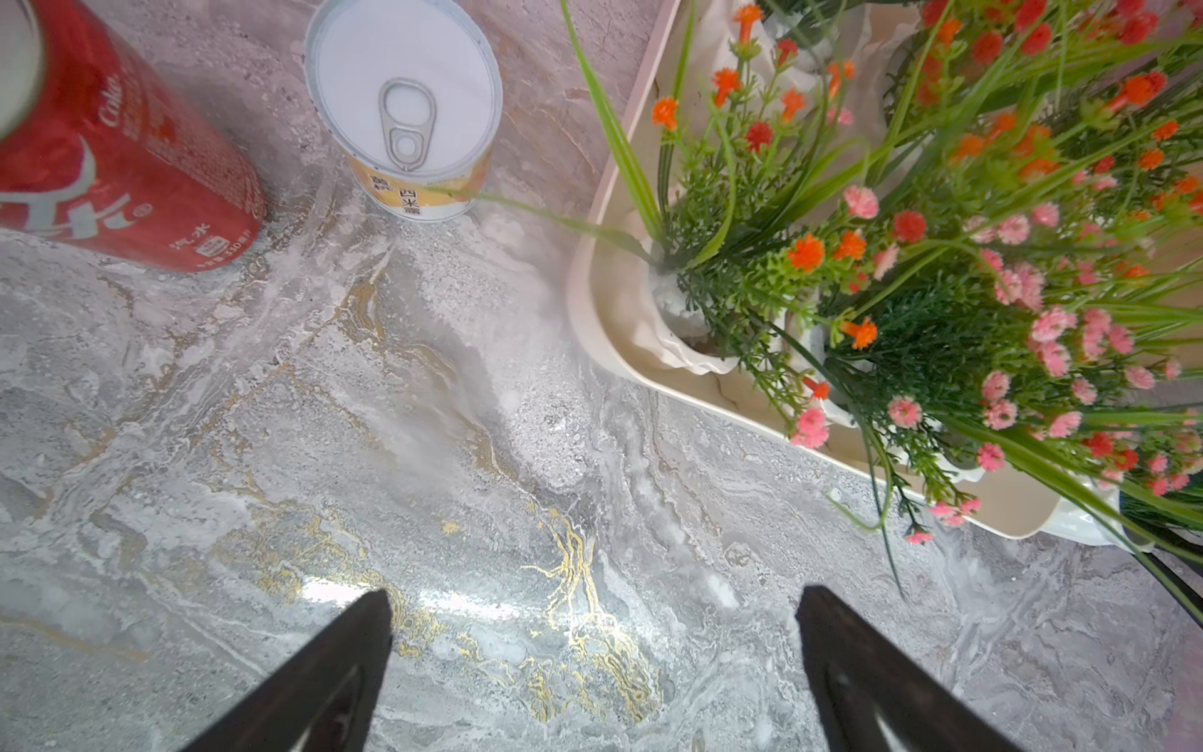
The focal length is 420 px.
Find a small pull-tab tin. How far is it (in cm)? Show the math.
Pixel: (407, 136)
Edges: (382, 124), (432, 124)
Size in the image = 432 - 382 = 50 px
Real size: about 1.9 cm
Depth = focal length * real size / size in the image = 420 * 1.9 / 50 = 16.0 cm
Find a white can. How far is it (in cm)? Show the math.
Pixel: (403, 79)
Edges: (318, 110), (500, 110)
Size in the image = 500 - 318 = 182 px
Real size: about 7.0 cm
Depth = focal length * real size / size in the image = 420 * 7.0 / 182 = 16.2 cm
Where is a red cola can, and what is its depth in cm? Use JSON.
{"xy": [123, 178], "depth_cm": 12.4}
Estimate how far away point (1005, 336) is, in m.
0.154
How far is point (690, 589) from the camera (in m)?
0.289
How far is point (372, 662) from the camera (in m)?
0.087
